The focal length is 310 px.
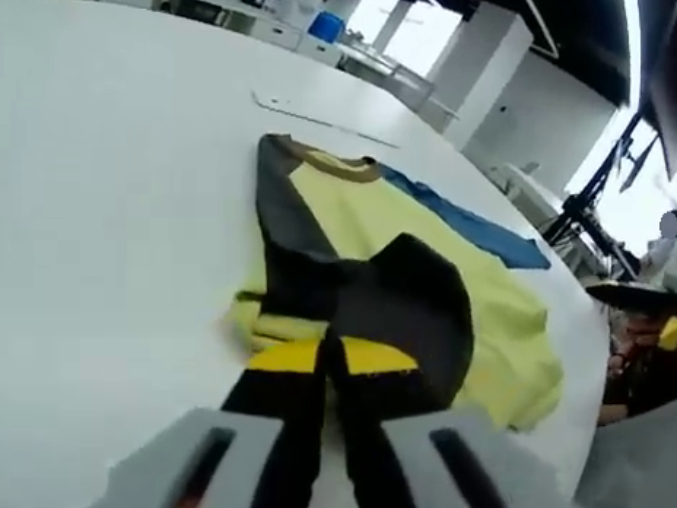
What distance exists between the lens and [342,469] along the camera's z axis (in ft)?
0.397

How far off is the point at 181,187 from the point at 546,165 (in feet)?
17.973

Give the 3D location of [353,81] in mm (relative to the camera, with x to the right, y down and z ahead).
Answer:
(56, -581, 922)

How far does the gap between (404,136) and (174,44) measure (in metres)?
0.538

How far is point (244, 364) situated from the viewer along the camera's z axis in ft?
0.458

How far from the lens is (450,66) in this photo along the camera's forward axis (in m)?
3.858

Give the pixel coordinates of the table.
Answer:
(37, 189)

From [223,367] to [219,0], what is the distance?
2607 mm

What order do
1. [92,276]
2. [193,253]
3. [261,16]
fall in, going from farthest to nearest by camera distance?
[261,16] > [193,253] > [92,276]

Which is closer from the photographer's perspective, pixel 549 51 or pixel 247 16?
pixel 247 16

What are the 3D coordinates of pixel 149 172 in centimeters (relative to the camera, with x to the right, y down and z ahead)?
(-13.8, -5.5, 18.7)

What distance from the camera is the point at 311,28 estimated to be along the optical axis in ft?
6.790

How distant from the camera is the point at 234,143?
0.273 meters

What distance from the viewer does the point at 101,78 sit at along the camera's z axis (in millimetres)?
228

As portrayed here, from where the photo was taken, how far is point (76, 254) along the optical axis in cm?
11.9

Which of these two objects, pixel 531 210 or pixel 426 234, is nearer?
pixel 426 234

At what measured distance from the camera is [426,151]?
661 mm

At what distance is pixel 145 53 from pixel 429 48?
6.201 meters
